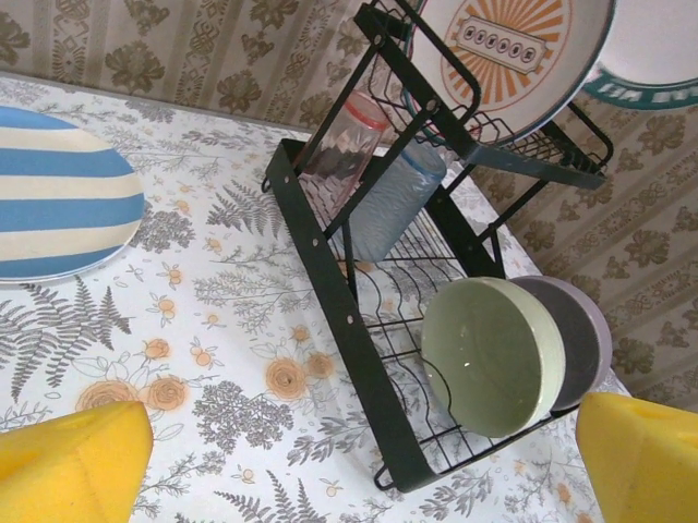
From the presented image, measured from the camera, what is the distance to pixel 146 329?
359 mm

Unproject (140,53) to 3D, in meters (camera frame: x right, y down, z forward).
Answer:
(-0.266, -0.260, 0.525)

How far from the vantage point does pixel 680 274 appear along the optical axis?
699mm

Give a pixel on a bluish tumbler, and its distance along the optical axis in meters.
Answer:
(398, 202), 0.466 meters

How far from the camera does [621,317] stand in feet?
2.529

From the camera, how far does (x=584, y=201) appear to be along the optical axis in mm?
812

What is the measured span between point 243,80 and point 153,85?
123 mm

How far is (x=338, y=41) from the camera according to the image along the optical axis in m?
0.629

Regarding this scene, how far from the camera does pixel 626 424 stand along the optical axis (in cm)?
7.7

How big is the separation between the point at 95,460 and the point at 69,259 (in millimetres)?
334

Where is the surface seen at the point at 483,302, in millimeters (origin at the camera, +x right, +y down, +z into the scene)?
(133, 41, 431)

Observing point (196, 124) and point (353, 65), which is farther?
point (353, 65)

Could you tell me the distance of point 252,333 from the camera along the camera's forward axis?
16.15 inches

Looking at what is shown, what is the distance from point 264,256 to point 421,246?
260mm

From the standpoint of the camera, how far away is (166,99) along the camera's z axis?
589mm

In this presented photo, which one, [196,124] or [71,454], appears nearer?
[71,454]

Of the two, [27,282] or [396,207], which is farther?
[396,207]

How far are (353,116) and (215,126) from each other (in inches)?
9.19

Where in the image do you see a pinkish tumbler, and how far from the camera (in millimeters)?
[338,147], 472 millimeters
